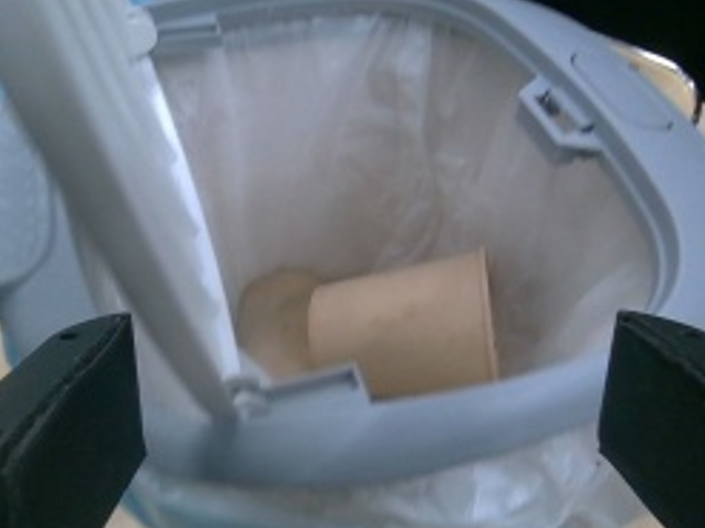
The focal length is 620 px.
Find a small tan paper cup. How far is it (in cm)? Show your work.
Location: (401, 321)
Endpoints: (309, 348), (489, 315)
Span in the image = sqrt((489 - 309)**2 + (348 - 315)**2) = 183 px
Actual span ~ 8.1 cm
Depth = focal length * actual span / span in the image = 620 * 8.1 / 183 = 27.4 cm
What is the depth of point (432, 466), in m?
0.129
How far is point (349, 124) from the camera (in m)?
0.288
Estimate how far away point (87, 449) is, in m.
0.079
